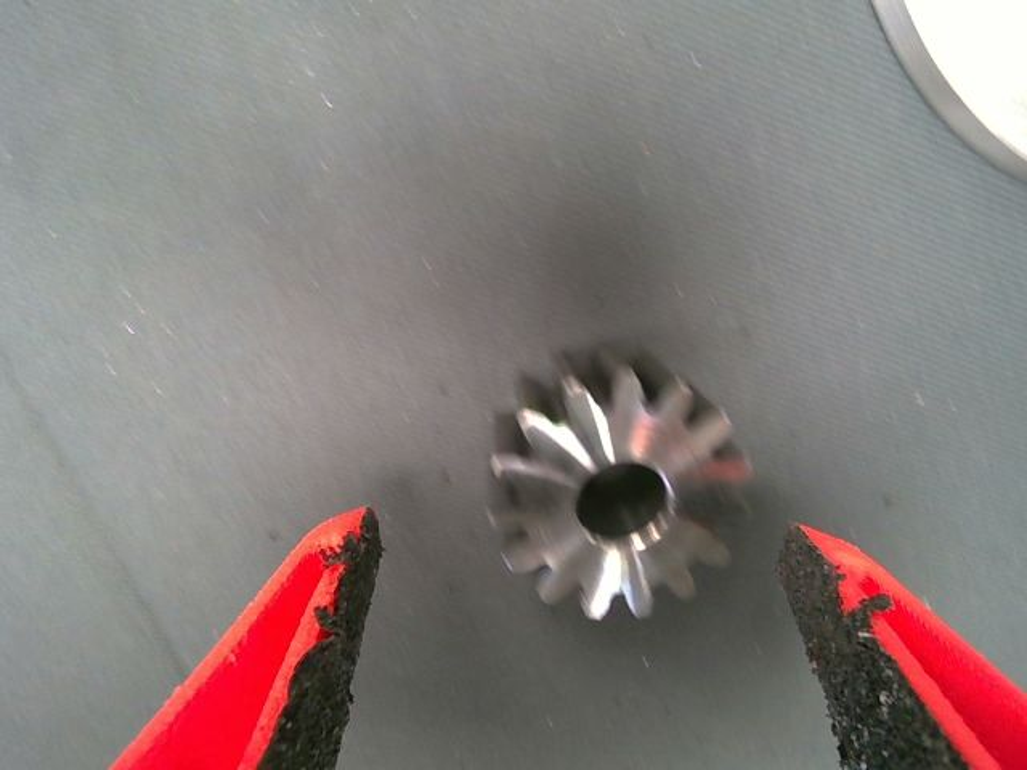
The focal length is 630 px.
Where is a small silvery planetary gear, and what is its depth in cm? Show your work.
Location: (580, 538)
Edge pixels: (581, 601), (646, 398)
Span in pixels = sqrt((646 - 581)**2 + (601 - 398)**2) = 213 px
Real span ~ 4.1 cm
Distance from the camera = focal length * real span / span in pixels = 630 * 4.1 / 213 = 12.1 cm
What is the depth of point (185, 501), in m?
0.116
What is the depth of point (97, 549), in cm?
11.8
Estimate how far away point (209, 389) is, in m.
0.111
